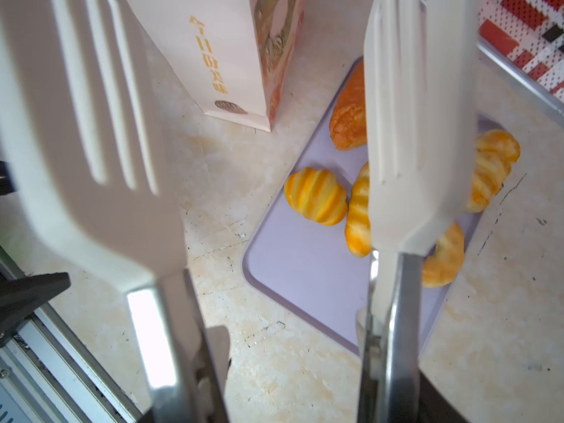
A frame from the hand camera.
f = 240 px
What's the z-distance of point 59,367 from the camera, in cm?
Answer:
33.9
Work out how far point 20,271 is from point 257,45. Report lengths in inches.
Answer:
17.1
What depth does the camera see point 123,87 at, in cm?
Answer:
5.6
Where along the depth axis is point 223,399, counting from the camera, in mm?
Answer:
68
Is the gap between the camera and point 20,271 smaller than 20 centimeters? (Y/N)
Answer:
N
